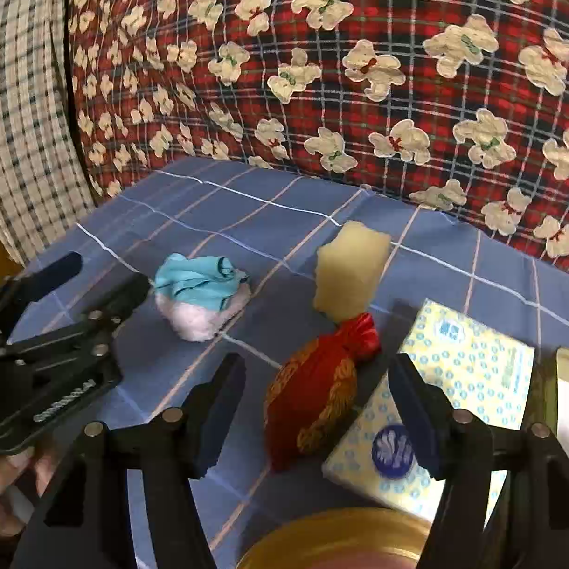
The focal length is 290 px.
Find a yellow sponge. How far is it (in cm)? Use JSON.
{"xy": [352, 262], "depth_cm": 19.1}
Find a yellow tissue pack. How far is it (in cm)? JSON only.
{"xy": [481, 367], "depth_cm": 14.1}
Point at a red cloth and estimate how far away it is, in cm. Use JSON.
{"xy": [313, 391], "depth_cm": 13.4}
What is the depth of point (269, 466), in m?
0.151
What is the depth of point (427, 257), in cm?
29.1
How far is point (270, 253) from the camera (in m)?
0.282
